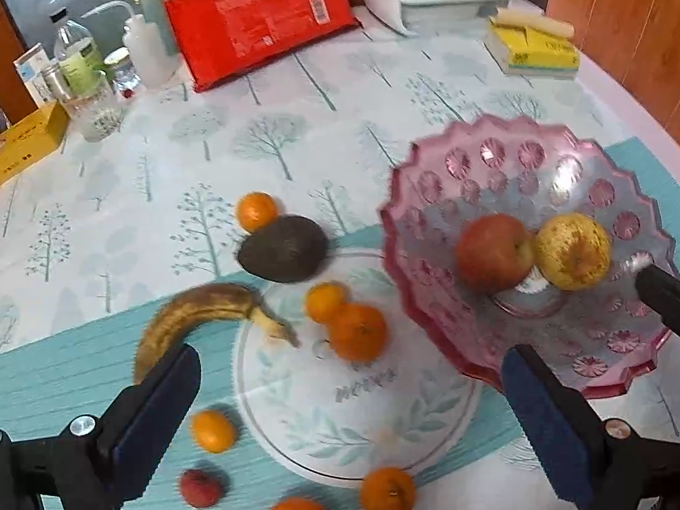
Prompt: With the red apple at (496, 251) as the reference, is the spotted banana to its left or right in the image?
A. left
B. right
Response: A

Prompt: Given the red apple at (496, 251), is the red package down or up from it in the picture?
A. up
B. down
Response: A

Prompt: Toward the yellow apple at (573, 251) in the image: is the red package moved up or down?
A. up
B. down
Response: B

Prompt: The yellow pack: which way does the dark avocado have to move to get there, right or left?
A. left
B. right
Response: B

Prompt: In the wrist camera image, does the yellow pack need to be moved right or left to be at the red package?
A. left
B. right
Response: A

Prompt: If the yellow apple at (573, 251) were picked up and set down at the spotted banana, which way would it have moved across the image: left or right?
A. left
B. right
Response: A

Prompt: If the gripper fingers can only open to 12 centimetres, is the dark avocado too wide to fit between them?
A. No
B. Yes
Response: A

